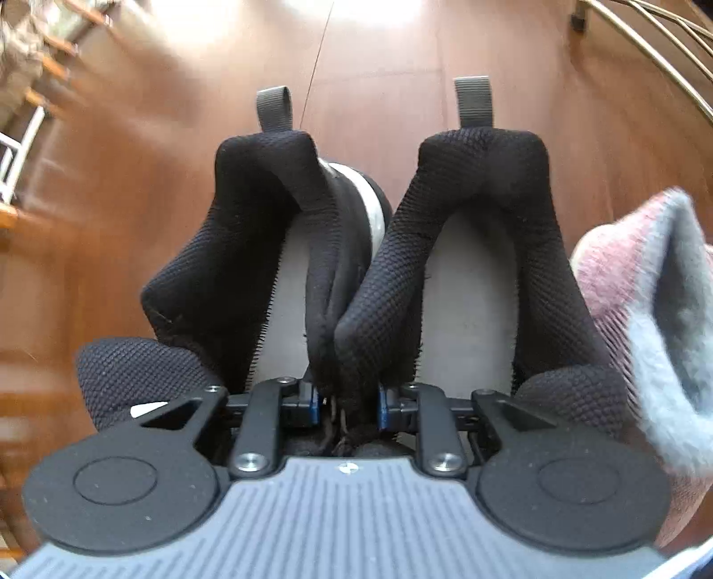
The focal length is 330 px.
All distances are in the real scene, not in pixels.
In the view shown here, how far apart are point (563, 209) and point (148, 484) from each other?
0.363 meters

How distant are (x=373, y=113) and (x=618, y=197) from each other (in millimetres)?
300

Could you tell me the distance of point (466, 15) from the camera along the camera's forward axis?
0.355 metres

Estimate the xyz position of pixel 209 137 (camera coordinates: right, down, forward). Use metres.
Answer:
(-0.212, -0.228, 0.445)

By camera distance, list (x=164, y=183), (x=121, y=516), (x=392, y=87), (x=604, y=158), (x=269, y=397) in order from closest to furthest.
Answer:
(x=121, y=516)
(x=269, y=397)
(x=604, y=158)
(x=392, y=87)
(x=164, y=183)

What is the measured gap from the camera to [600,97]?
0.911 feet

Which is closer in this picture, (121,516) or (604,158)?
(121,516)

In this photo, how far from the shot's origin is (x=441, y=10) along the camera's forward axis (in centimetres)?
37.0

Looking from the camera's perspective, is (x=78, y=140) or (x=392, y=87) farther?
(x=78, y=140)

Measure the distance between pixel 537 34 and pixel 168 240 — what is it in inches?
24.32

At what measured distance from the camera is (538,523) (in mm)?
36

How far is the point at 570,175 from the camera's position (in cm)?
28.1

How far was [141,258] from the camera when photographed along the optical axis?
1.450 ft

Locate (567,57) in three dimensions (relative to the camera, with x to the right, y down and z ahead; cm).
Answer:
(29.8, -31.1, 29.8)

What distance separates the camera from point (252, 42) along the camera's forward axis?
0.476 m

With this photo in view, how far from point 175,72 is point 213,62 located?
0.123 m

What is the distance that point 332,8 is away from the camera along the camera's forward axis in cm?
43.6

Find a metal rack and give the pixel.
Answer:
(651, 53)
